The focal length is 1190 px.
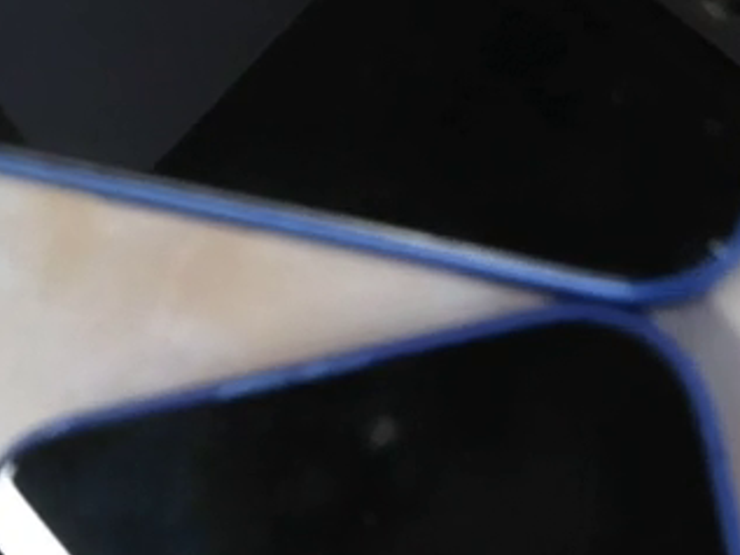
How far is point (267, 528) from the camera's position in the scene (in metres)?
0.103

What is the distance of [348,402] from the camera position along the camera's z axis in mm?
104

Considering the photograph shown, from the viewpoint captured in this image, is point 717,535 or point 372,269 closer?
point 717,535

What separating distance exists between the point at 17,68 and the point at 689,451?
0.077m

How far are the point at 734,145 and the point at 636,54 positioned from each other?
0.012 metres

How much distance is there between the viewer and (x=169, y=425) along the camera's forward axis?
0.354 ft

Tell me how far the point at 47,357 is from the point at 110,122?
26 mm

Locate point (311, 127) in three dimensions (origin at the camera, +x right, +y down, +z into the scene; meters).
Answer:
(-0.005, -0.014, 0.110)

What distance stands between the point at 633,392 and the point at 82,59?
6.4cm

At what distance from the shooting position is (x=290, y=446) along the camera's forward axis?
0.343 ft

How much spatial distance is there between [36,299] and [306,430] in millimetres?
37

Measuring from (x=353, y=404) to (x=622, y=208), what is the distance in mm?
29

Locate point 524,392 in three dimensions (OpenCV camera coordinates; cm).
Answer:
(1.3, 1.0, 10.0)

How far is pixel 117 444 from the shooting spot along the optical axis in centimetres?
10.9

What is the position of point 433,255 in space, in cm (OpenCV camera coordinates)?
(0.6, -0.2, 10.4)

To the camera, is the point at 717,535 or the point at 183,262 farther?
the point at 183,262

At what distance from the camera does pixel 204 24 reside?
11.5 centimetres

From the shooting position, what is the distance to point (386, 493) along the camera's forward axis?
0.101 m

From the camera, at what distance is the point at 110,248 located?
0.123 metres

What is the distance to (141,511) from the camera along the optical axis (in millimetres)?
107
